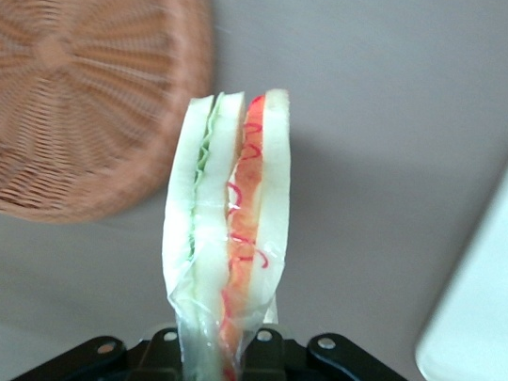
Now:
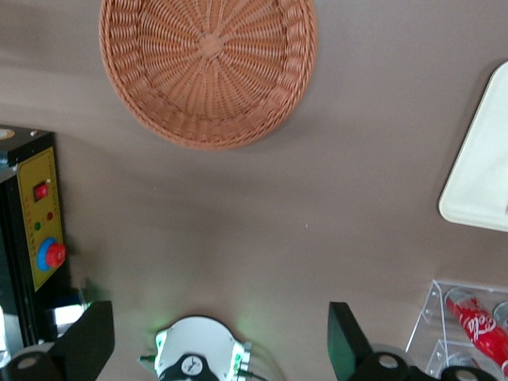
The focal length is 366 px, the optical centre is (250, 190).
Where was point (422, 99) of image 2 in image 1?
[398, 179]
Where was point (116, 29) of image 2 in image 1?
out of view
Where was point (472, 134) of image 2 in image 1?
[480, 248]
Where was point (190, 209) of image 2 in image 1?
[33, 299]
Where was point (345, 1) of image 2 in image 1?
[274, 4]
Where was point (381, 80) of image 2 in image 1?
[330, 140]
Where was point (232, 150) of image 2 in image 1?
[94, 222]
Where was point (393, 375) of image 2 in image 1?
on the gripper
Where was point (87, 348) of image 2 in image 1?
on the gripper
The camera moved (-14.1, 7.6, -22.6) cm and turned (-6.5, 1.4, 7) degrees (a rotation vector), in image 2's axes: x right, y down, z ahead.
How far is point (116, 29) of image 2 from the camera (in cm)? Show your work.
Same point in image 1: out of view, so can't triangulate
Depth ≈ 50.2 cm
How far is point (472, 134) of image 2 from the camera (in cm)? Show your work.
Same point in image 1: (480, 248)
Lens distortion: small
With the camera's turn undone = (480, 248) rotated by (6.5, -1.4, -7) degrees = (469, 178)
Parallax in y = 178 − 134 = 44 px
Pixels from centre = 178 − 190 = -12 px
Depth = (focal length × move down − pixels from centre × move ahead) ÷ parallax = (366 × 7.6 − (-12) × (-22.6)) ÷ 44 = (2781.6 − 271.2) ÷ 44 = 2510.4 ÷ 44 = 57.1 cm
